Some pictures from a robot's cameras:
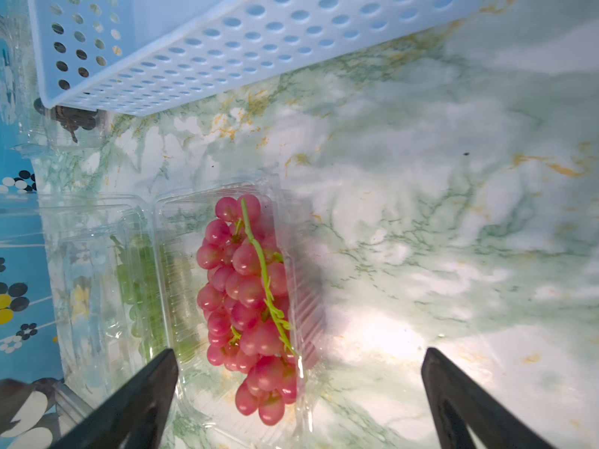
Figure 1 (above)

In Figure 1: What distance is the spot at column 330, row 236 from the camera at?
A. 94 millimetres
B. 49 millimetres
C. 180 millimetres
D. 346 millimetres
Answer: C
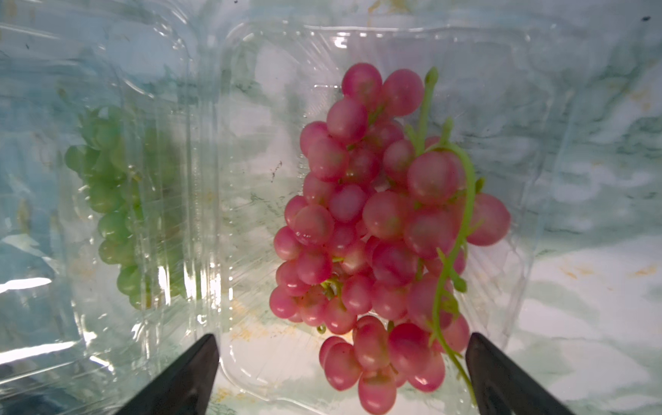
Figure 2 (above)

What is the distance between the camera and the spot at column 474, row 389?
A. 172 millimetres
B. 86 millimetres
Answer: B
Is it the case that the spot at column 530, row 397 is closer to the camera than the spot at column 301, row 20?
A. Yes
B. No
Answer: A
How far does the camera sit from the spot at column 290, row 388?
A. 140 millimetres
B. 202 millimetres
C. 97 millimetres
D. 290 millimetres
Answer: B
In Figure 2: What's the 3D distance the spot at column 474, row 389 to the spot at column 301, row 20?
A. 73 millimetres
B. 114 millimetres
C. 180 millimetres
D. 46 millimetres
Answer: C
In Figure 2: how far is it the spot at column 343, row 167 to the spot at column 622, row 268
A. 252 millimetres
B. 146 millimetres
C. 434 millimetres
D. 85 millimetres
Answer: B
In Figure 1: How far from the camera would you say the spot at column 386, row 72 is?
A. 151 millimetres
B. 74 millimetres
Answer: A
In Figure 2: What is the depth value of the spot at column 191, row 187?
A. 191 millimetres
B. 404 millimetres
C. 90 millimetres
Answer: A
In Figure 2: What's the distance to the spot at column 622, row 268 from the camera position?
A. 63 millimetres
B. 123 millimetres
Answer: B
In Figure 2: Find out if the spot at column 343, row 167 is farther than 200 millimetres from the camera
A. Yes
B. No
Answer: B
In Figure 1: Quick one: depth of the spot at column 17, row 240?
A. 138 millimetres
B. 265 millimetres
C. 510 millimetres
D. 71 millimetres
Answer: C
